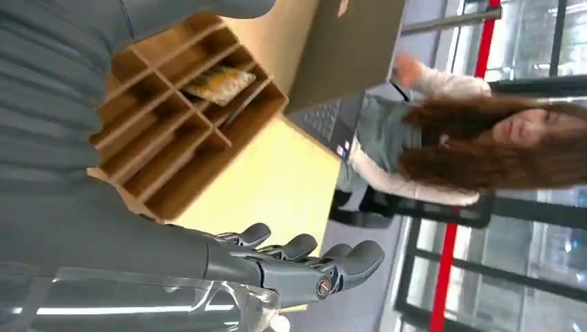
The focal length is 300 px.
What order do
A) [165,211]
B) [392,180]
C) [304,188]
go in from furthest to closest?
[392,180] > [304,188] > [165,211]

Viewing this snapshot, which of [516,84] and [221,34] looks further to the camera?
[516,84]

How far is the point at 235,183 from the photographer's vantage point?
18.69 inches

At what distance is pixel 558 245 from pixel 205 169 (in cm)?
337.5

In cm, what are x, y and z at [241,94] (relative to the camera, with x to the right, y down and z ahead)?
(-5.6, -7.9, 32.2)

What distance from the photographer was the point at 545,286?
8.430 ft

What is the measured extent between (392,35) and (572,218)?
324.8 centimetres

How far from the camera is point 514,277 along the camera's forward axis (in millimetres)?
2715

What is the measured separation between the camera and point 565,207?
8.569 feet

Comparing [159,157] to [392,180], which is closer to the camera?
[159,157]

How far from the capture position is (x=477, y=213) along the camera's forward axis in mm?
1024

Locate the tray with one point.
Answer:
[163, 176]

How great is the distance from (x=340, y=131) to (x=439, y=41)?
12.026ft

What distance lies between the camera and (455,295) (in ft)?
9.801

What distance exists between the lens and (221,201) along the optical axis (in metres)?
0.456

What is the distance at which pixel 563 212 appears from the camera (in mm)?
2613

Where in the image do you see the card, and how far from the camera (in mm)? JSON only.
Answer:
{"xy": [221, 83], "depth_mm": 314}

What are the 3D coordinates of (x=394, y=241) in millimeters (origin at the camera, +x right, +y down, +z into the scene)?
(1069, 772, 3164)

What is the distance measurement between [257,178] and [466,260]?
3.204 m
